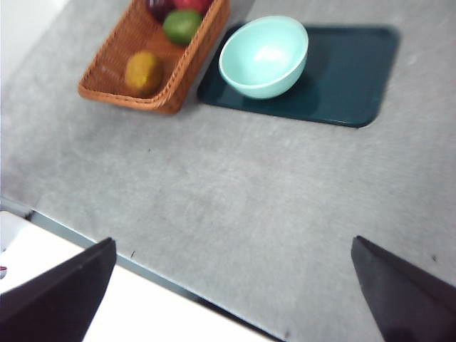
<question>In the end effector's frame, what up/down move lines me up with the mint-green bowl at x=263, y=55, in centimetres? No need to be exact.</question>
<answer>Shift 6 cm up.</answer>
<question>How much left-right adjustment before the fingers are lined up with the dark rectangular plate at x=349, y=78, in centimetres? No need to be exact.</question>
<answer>My estimate is 15 cm to the right.</answer>
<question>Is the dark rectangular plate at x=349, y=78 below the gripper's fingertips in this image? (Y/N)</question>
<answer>N.</answer>
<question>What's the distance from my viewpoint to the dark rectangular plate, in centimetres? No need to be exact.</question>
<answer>The depth is 42 cm.</answer>
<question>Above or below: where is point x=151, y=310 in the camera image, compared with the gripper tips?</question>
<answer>In the camera image, point x=151, y=310 is below the gripper tips.</answer>
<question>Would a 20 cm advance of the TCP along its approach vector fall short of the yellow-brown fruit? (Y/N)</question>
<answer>Y.</answer>
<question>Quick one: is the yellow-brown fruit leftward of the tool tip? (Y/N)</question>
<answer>Y.</answer>
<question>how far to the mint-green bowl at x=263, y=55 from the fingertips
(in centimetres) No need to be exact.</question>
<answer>Close to 41 cm.</answer>
